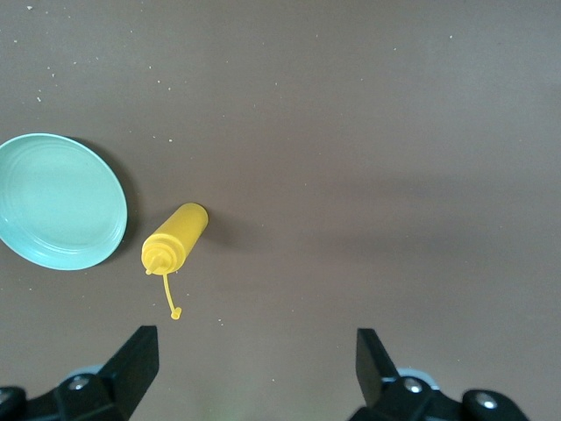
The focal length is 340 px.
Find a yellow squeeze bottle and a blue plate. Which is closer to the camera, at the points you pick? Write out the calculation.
Yellow squeeze bottle: at (166, 249), depth ≈ 36.1 cm
Blue plate: at (63, 205), depth ≈ 49.1 cm
Compare the depths: 36.1 < 49.1
Answer: yellow squeeze bottle
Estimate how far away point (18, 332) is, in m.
0.559
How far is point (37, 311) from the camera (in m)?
0.548
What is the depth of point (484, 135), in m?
0.471
